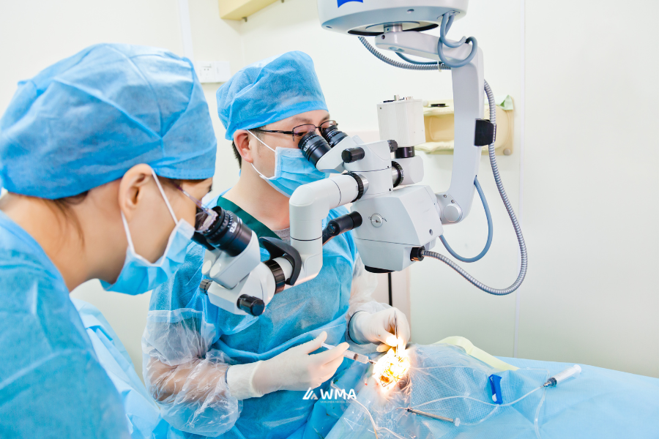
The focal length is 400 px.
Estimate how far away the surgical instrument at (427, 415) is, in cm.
104.4
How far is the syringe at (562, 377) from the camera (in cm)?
109.2
